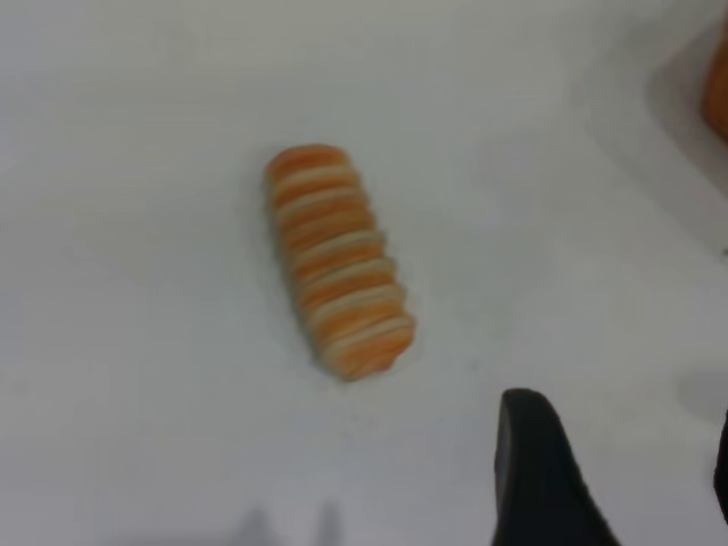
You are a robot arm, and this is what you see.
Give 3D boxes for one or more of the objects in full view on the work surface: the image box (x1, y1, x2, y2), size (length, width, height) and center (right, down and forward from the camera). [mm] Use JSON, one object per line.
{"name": "orange striped bread", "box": [265, 144, 415, 380], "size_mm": [140, 56, 41], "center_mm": [-19, -5, 415]}

